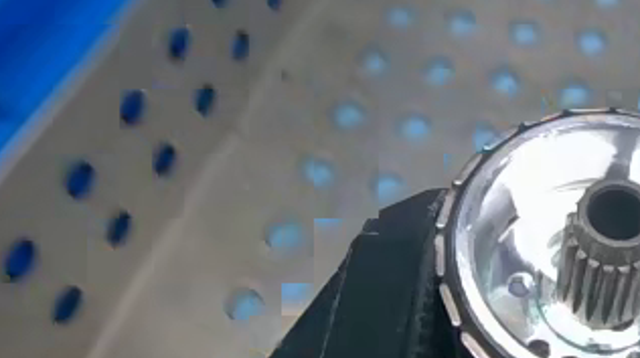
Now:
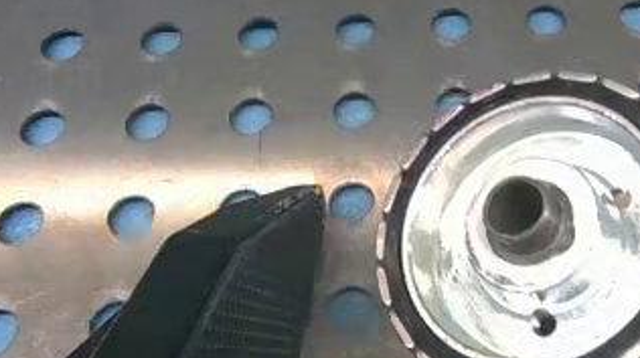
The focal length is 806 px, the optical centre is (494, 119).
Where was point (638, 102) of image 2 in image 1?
moved
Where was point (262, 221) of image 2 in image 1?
on the gripper
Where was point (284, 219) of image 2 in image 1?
on the gripper
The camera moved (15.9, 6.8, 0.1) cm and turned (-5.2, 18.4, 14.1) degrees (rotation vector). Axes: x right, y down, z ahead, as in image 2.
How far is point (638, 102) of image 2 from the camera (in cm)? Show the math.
Same point in image 1: it moved, so can't triangulate
Depth ≈ 9.6 cm
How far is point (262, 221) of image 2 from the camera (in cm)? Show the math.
Same point in image 1: it moves with the camera, so can't triangulate
Depth ≈ 8.7 cm
